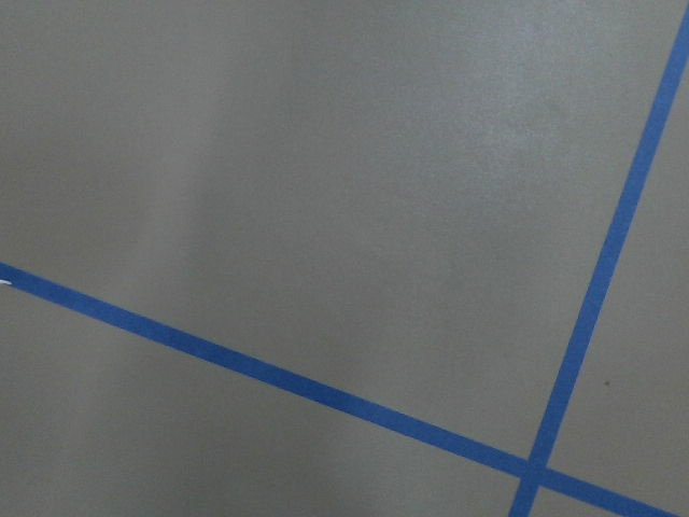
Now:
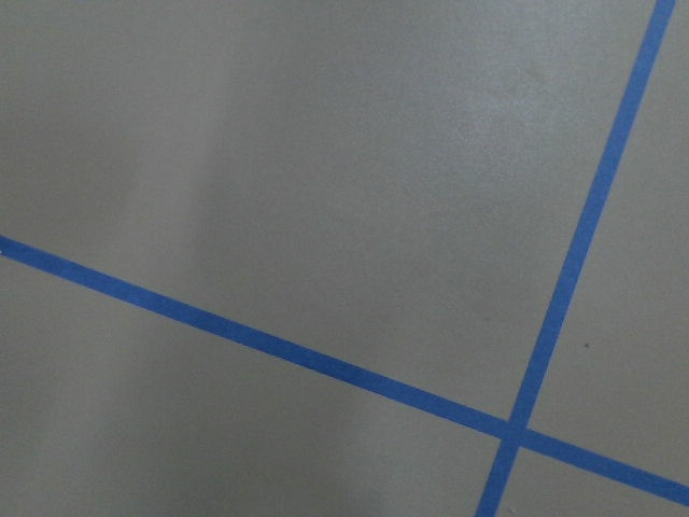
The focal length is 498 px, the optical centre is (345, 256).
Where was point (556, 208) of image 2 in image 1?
[576, 243]
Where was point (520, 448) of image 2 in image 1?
[540, 488]
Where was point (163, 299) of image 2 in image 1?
[176, 333]
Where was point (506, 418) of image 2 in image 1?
[525, 457]
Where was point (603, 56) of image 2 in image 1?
[623, 90]
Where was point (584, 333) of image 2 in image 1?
[604, 371]
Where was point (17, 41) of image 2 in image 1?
[30, 67]
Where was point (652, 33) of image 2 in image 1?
[673, 68]
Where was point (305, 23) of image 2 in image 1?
[323, 53]
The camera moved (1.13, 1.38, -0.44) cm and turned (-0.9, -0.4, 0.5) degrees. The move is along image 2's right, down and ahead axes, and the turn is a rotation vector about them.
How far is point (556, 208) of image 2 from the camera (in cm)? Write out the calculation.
In image 1: (576, 243)
Lens distortion: small
Corrected for the turn = (576, 243) rotated by (0.9, 0.4, -0.5) degrees = (580, 233)
Disparity in y = 233 - 208 = 25 px
Pixels from centre = 233 - 256 = -23 px
Depth = (focal length * move down - pixels from centre * move ahead) / disparity = (498 * 1.38 - (-23) * (-0.44)) / 25 = (687.24 - 10.12) / 25 = 677.12 / 25 = 27.1 cm
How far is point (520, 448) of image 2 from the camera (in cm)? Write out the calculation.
In image 1: (540, 488)
Lens distortion: small
Corrected for the turn = (540, 488) rotated by (0.9, 0.4, -0.5) degrees = (545, 477)
Disparity in y = 477 - 448 = 29 px
Pixels from centre = 477 - 256 = 221 px
Depth = (focal length * move down - pixels from centre * move ahead) / disparity = (498 * 1.38 - 221 * (-0.44)) / 29 = (687.24 - (-97.24)) / 29 = 784.48 / 29 = 27.1 cm
